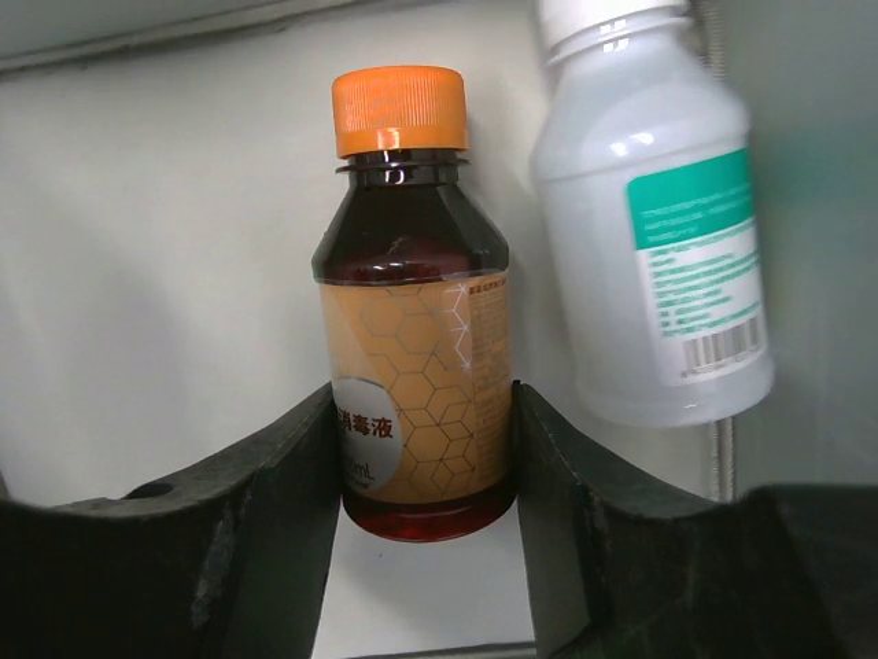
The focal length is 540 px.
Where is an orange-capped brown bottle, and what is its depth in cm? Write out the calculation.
Pixel: (409, 260)
Opposite edges: (406, 66), (417, 541)
Span in the image = √((417 − 406)² + (541 − 66)²) = 475 px
True span ≈ 10.0 cm
Distance from the camera = focal length × true span ÷ span in the image = 540 × 10.0 ÷ 475 = 11.4 cm
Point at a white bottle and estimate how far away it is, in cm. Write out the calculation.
Pixel: (641, 170)
Opposite edges: (547, 219), (750, 199)
Span in the image = √((750 − 547)² + (219 − 199)²) = 204 px
True span ≈ 4.1 cm
Distance from the camera = focal length × true span ÷ span in the image = 540 × 4.1 ÷ 204 = 10.9 cm
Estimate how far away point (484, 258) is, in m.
0.113
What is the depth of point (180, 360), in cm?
16.4
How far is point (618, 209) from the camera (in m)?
0.108
